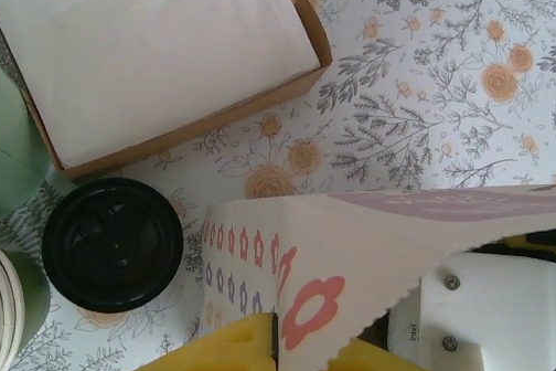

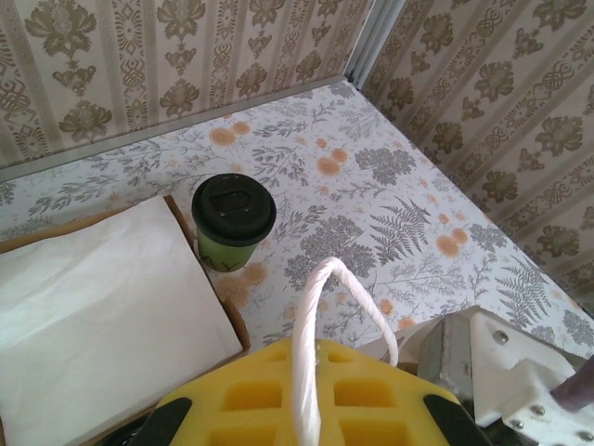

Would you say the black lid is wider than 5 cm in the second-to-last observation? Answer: yes
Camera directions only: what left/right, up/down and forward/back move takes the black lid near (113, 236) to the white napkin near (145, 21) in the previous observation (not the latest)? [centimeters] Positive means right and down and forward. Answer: (2, -15, 0)
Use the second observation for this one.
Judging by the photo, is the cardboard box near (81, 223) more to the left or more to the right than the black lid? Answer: left
